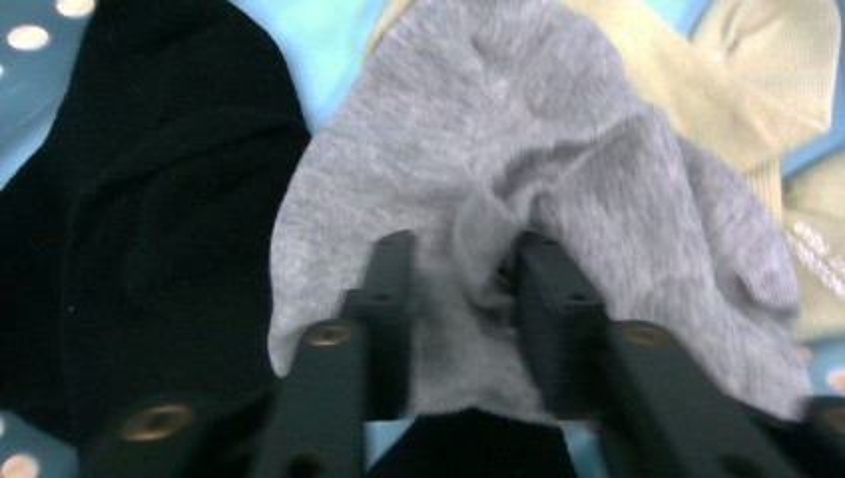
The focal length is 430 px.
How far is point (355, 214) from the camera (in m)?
0.104
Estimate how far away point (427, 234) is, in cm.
10.3
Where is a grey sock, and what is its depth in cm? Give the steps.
Position in the image: (491, 138)
Edge pixels: (280, 211), (764, 211)
Size in the image = 764 − 280 = 484 px
Actual size ≈ 11.0 cm
Distance from the camera = focal length × actual size / size in the image = 430 × 11.0 / 484 = 9.8 cm
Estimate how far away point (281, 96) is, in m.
0.124
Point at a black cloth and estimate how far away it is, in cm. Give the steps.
Position in the image: (467, 443)
Edge pixels: (397, 444), (564, 444)
Size in the image = 564 − 397 = 167 px
Actual size ≈ 5.2 cm
Distance from the camera = focal length × actual size / size in the image = 430 × 5.2 / 167 = 13.4 cm
